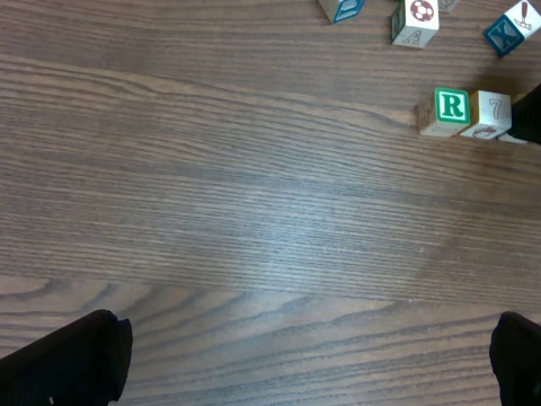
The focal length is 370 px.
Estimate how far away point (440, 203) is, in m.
0.312
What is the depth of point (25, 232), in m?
0.253
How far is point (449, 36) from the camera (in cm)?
34.5
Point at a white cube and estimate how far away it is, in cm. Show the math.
Position in the image: (415, 17)
Edges: (391, 24), (438, 24)
Size in pixels = 438 - 391 = 47 px
Actual size: about 4.0 cm
Distance = focal length * actual size / size in pixels = 370 * 4.0 / 47 = 31.5 cm
